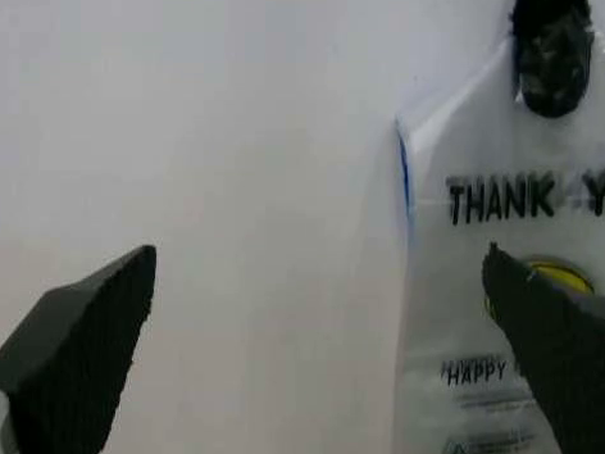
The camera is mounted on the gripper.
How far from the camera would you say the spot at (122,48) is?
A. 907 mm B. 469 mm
B

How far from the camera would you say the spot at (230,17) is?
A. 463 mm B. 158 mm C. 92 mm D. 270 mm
A

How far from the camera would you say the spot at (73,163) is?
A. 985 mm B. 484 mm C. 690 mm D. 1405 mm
B

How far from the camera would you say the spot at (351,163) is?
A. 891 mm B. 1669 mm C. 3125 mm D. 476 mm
D

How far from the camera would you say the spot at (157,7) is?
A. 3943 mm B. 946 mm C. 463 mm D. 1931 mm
C

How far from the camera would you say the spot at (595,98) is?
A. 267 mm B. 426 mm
B

